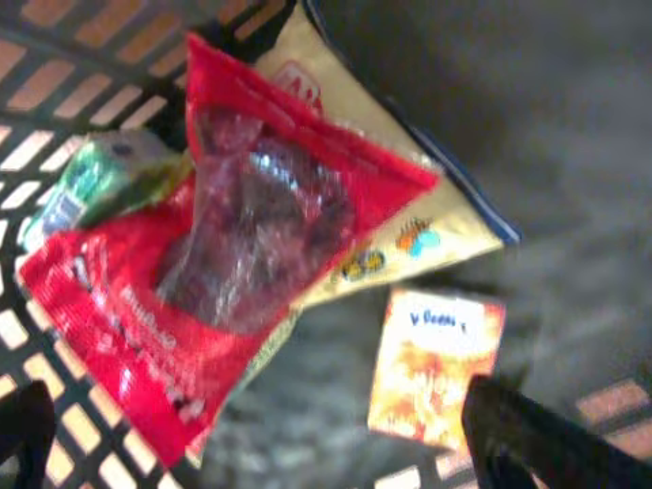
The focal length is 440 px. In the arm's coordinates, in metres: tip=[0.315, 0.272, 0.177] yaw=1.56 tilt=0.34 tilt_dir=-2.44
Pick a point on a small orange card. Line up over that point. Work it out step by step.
Small orange card: pixel (436, 367)
Spot straight below the gripper: (304, 294)
Error right in the image ≈ 0.057 m
Error up in the image ≈ -0.044 m
Image right, in the arm's axes = (cos(yaw), sin(yaw)) = (cos(1.56), sin(1.56)) = (0.011, 1.000)
Image up, in the arm's axes = (-sin(yaw), cos(yaw)) = (-1.000, 0.011)
Move = error right * image right + error up * image up = 0.057 * (0.011, 1.000) + (-0.044) * (-1.000, 0.011) = (0.045, 0.057) m
New position = tip + move = (0.315, 0.272) + (0.045, 0.057) = (0.360, 0.329) m
Distance to move = sqrt(0.045^2 + 0.057^2) = 0.073 m
Already lined up (within 0.02 m)? 0.073 >= 0.02, so no
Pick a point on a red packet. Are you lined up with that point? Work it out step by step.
Red packet: pixel (235, 258)
Spot straight below the gripper: (304, 294)
Error right in the image ≈ -0.025 m
Error up in the image ≈ 0.015 m
Image right, in the arm's axes = (cos(yaw), sin(yaw)) = (cos(1.56), sin(1.56)) = (0.011, 1.000)
Image up, in the arm's axes = (-sin(yaw), cos(yaw)) = (-1.000, 0.011)
Move = error right * image right + error up * image up = -0.025 * (0.011, 1.000) + 0.015 * (-1.000, 0.011) = (-0.015, -0.025) m
New position = tip + move = (0.315, 0.272) + (-0.015, -0.025) = (0.300, 0.247) m
Distance to move = sqrt((-0.015)^2 + (-0.025)^2) = 0.029 m
Lined up (within 0.02 m)? 0.029 >= 0.02, so no
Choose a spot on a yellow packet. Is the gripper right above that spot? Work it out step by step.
Yellow packet: pixel (424, 219)
Spot straight below the gripper: (304, 294)
Error right in the image ≈ 0.044 m
Error up in the image ≈ 0.028 m
Image right, in the arm's axes = (cos(yaw), sin(yaw)) = (cos(1.56), sin(1.56)) = (0.011, 1.000)
Image up, in the arm's axes = (-sin(yaw), cos(yaw)) = (-1.000, 0.011)
Move = error right * image right + error up * image up = 0.044 * (0.011, 1.000) + 0.028 * (-1.000, 0.011) = (-0.028, 0.044) m
New position = tip + move = (0.315, 0.272) + (-0.028, 0.044) = (0.287, 0.316) m
Distance to move = sqrt((-0.028)^2 + 0.044^2) = 0.052 m
Lined up (within 0.02 m)? 0.052 >= 0.02, so no
